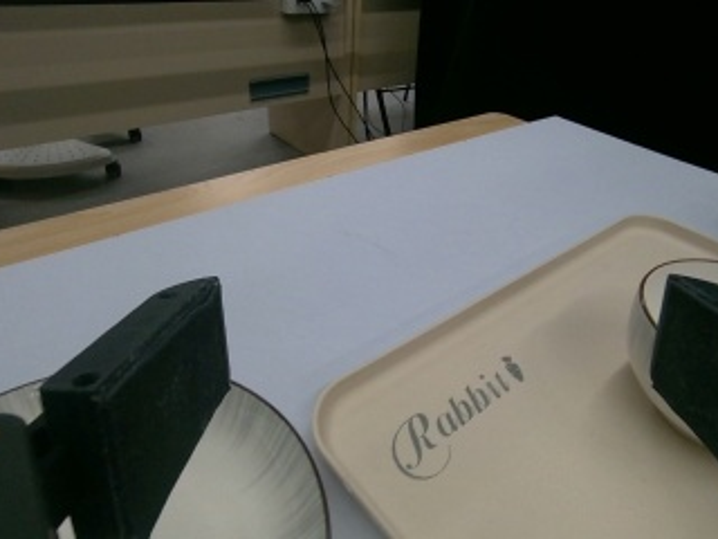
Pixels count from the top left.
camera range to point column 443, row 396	26 cm
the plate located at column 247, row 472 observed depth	21 cm
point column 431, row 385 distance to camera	27 cm
